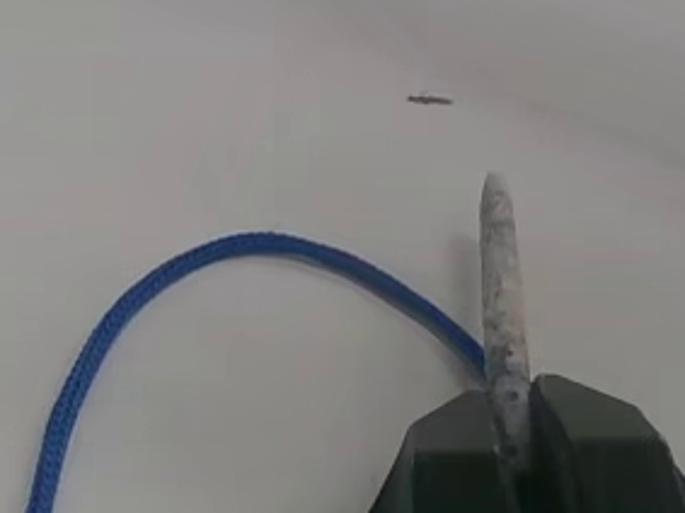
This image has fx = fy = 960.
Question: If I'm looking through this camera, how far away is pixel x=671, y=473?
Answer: Approximately 7 centimetres.

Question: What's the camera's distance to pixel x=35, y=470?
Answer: Approximately 10 centimetres.

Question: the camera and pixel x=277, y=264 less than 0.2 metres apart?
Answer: Yes.

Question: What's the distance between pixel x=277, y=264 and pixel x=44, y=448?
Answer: Approximately 4 centimetres.

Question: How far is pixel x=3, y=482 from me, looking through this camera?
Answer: Approximately 10 centimetres.

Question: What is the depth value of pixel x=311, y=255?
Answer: Approximately 13 centimetres.

